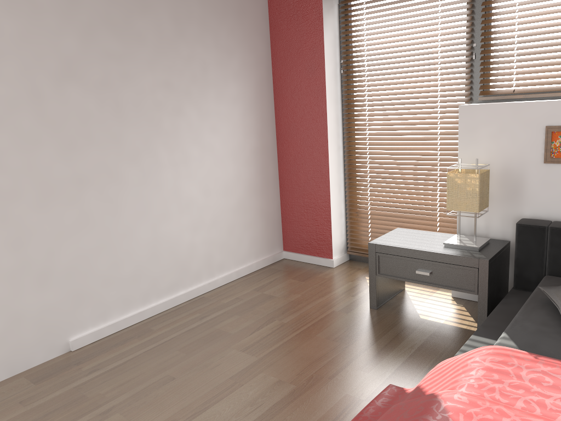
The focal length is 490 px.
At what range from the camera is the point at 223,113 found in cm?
345

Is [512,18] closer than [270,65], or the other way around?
[512,18]

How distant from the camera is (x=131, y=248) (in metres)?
2.96

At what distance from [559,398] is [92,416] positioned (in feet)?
5.92

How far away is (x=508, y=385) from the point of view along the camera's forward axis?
1569 mm

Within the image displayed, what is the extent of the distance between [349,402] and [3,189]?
1909 mm

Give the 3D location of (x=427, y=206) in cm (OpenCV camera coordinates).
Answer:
(104, -3, 343)

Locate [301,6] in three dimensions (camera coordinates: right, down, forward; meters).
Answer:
(0.15, -1.48, 3.52)

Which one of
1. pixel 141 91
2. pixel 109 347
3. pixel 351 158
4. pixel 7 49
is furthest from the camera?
pixel 351 158

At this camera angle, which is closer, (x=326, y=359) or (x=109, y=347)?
(x=326, y=359)

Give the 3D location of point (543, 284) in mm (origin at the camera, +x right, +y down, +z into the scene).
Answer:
(1318, 369, 2432)

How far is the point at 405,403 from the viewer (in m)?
1.63

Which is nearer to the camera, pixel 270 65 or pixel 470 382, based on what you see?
pixel 470 382

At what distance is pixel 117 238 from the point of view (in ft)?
9.45

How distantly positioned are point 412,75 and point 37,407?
2.90 metres

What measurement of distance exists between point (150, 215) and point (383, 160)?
1.73 meters

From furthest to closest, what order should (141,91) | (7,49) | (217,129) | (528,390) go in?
(217,129), (141,91), (7,49), (528,390)

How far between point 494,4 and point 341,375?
236 centimetres

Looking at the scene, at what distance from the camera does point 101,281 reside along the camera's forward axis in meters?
2.82

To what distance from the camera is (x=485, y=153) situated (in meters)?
2.82

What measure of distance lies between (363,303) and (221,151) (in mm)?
1440

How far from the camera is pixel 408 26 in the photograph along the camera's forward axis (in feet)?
10.7

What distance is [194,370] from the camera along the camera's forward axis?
2.43 metres
